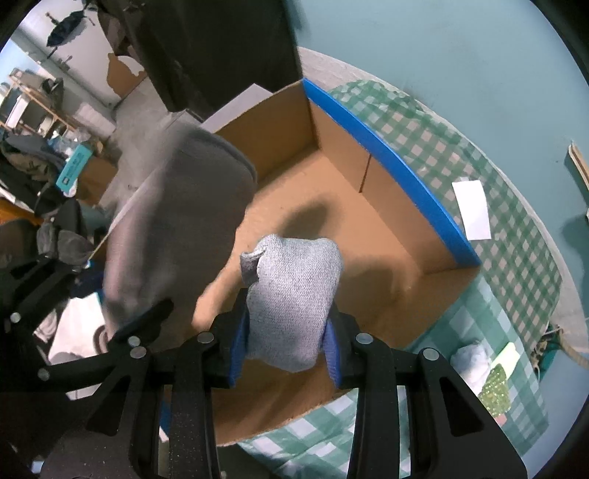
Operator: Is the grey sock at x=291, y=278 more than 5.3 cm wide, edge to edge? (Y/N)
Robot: N
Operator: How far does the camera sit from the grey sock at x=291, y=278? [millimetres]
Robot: 94 mm
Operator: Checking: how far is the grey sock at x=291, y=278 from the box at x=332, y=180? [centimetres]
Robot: 20.3 cm
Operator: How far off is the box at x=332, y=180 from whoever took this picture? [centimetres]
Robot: 26.8 cm
